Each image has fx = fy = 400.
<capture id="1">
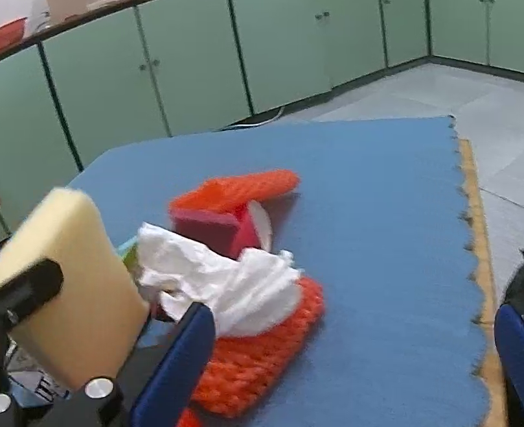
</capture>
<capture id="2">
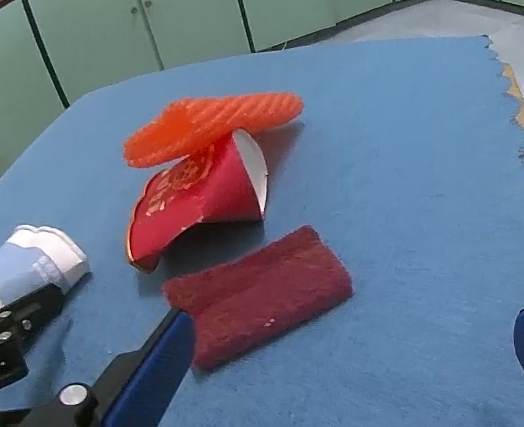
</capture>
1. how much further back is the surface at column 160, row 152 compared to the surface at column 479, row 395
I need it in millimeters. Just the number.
81
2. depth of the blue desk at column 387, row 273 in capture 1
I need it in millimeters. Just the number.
272
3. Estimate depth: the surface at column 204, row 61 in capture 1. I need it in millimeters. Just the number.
1740
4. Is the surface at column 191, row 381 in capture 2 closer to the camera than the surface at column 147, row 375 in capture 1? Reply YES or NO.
NO.
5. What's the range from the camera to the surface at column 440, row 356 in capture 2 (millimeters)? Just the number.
141
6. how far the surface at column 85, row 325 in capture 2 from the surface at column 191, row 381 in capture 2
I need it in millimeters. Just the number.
86
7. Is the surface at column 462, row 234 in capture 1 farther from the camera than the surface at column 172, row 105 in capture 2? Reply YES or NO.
YES.
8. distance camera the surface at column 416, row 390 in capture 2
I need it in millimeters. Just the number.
135
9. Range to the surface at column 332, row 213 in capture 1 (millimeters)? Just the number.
350
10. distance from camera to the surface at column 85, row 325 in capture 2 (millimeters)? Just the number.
214
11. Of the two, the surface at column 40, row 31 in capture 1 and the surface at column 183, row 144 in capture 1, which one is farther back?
surface at column 40, row 31 in capture 1
